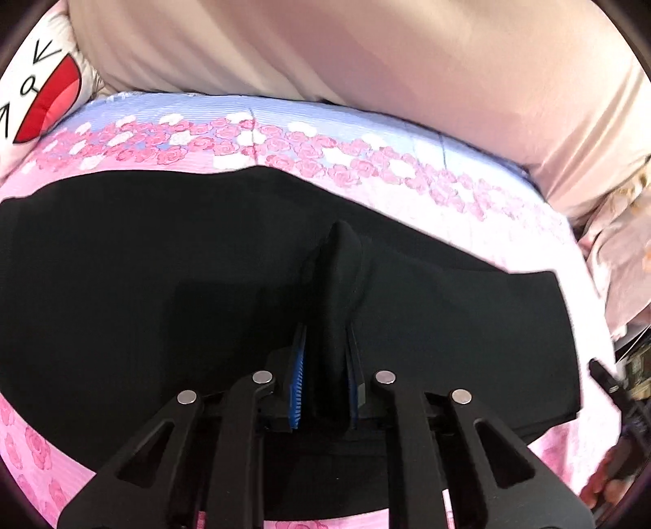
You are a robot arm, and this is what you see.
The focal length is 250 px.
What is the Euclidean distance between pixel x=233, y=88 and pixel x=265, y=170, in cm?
Just about 25.9 centimeters.

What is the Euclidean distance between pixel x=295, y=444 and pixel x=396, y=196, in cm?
Just about 24.4 centimeters.

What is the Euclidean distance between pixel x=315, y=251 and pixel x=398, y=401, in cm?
Just about 10.9 centimeters.

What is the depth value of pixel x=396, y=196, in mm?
Pixel x=396, y=196 sits about 256 millimeters away.

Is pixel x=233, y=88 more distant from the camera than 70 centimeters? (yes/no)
No

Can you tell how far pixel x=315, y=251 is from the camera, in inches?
Approximately 6.2 inches.

